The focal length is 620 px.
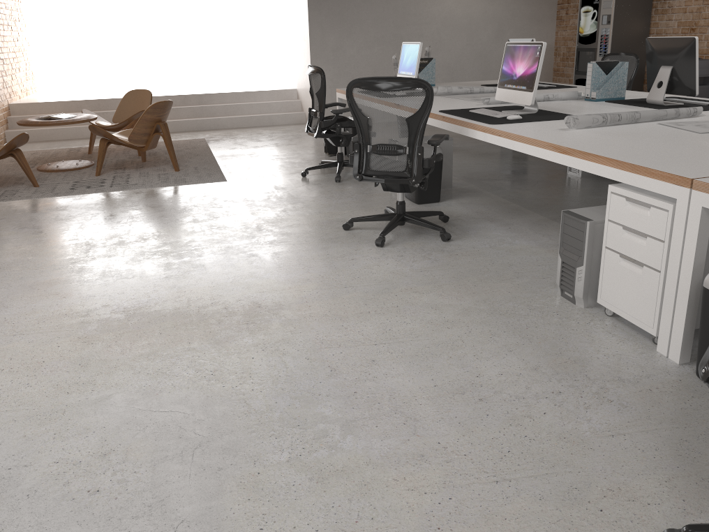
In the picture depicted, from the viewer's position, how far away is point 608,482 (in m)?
1.94

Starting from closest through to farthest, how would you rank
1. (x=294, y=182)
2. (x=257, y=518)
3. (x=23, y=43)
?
(x=257, y=518)
(x=294, y=182)
(x=23, y=43)

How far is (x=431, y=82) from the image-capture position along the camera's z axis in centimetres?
684

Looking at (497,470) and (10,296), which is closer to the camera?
(497,470)

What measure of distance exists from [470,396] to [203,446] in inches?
39.4

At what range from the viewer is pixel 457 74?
9970mm

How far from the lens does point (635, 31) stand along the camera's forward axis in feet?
26.9

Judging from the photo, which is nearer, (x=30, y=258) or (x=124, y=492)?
(x=124, y=492)

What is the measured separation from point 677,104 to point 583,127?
4.76 feet

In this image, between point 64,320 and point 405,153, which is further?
point 405,153

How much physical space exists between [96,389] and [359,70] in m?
7.89

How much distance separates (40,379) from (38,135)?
24.8ft

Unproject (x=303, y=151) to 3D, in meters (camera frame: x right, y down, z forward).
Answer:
(-0.62, -1.40, 7.52)

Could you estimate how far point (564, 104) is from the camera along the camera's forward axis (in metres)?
4.83

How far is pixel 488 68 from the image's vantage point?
33.2 feet

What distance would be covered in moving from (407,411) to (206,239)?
246cm

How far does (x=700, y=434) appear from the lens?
2144 mm

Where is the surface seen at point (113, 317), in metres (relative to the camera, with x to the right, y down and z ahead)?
(-1.23, 0.26, 3.17)

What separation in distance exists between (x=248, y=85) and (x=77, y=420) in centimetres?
1001

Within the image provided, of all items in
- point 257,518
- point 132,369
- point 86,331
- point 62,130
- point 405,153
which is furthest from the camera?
point 62,130

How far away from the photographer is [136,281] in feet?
11.9

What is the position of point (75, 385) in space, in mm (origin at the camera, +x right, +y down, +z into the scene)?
(-1140, 488, 2555)

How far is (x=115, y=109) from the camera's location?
31.7 ft
